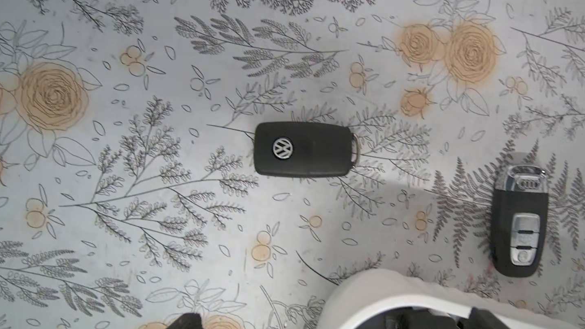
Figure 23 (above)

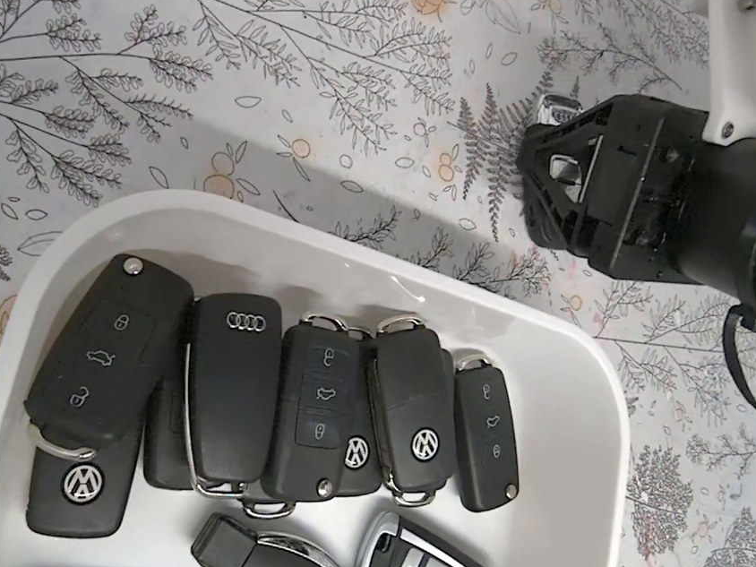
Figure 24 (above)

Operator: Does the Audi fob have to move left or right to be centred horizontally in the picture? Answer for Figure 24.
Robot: right
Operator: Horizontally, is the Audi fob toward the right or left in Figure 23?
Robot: right
